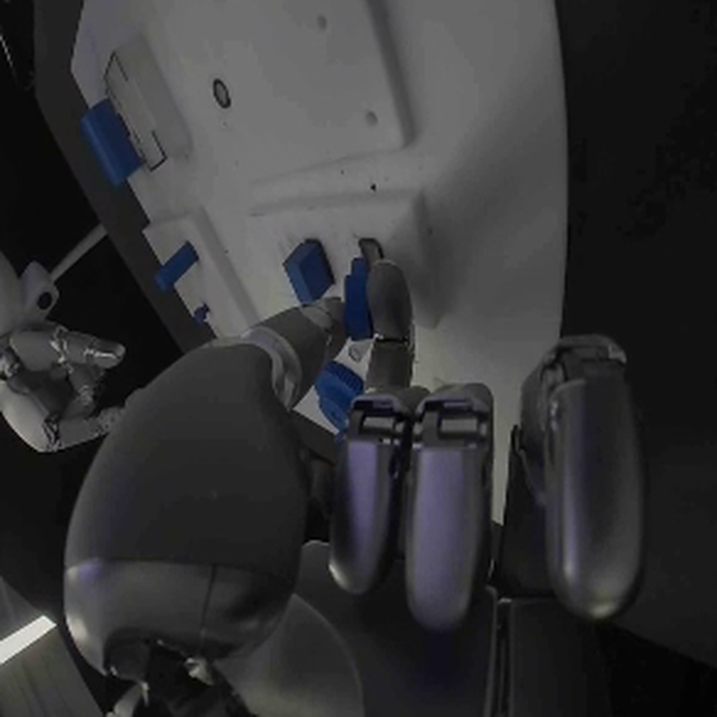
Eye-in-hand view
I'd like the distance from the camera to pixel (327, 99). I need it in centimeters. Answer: Roughly 10.7 cm
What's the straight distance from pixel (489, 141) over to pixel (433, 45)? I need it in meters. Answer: Roughly 0.030 m
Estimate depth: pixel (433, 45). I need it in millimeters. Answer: Roughly 84 mm
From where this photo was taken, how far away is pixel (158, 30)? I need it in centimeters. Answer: Roughly 13.4 cm
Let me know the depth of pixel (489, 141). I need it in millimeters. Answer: Roughly 94 mm
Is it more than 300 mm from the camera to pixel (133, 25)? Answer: Nope
